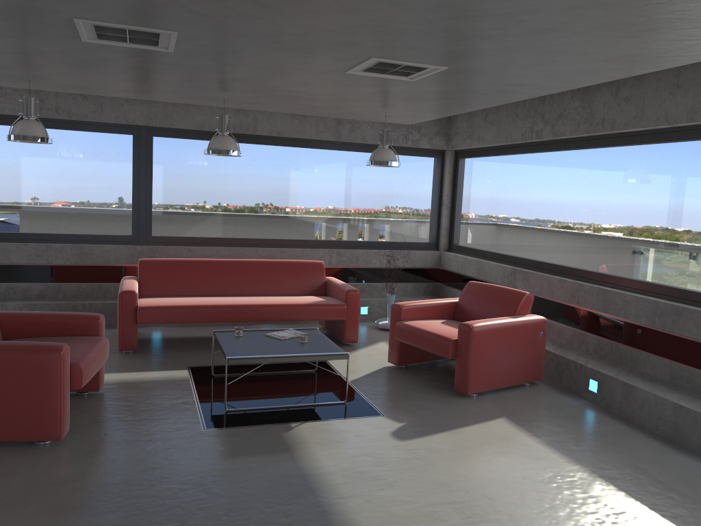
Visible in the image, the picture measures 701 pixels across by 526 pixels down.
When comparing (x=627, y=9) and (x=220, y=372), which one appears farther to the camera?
(x=220, y=372)

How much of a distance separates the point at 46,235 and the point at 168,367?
2805 millimetres

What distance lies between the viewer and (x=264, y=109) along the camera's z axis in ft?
22.3

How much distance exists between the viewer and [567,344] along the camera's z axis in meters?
6.35

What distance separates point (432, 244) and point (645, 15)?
632cm

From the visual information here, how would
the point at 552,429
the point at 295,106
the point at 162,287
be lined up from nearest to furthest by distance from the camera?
the point at 552,429
the point at 295,106
the point at 162,287

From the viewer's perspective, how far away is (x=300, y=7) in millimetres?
2984

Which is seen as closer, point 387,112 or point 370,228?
point 387,112

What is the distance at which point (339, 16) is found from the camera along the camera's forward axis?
310 cm

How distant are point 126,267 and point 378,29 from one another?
213 inches

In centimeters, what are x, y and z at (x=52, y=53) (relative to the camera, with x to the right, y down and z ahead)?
(-214, -150, 435)

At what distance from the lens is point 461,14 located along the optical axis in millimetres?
2953

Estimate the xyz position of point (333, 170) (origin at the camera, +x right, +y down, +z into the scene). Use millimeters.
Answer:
(-235, -1300, 8507)

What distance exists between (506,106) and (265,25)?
189 inches

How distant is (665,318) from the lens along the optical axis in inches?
204

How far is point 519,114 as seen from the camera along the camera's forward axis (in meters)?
7.20

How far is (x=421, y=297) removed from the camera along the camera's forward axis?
29.1 ft

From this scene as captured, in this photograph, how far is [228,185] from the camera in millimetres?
8066

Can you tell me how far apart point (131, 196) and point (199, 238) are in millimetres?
996

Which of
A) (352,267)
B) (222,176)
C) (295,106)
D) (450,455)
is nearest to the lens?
(450,455)

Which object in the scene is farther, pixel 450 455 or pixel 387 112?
pixel 387 112

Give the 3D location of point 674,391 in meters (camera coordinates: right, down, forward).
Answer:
(2.61, 1.03, 4.89)

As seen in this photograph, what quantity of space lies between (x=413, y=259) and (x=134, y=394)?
4.88 m
